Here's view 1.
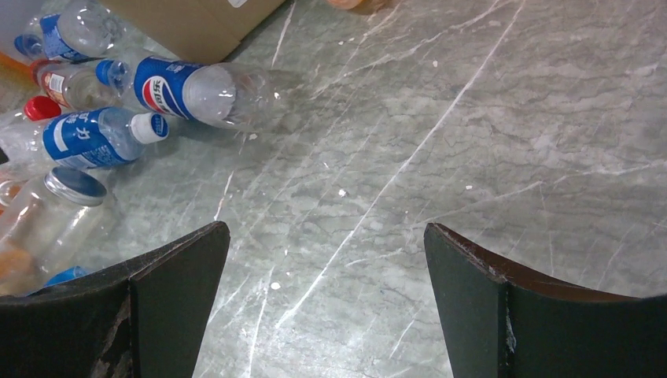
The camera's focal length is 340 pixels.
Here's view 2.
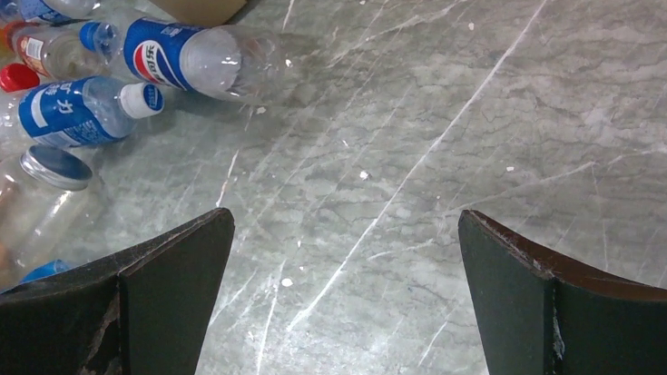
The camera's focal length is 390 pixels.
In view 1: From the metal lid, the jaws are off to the right as seen in the photo.
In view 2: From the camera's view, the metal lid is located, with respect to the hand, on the left.
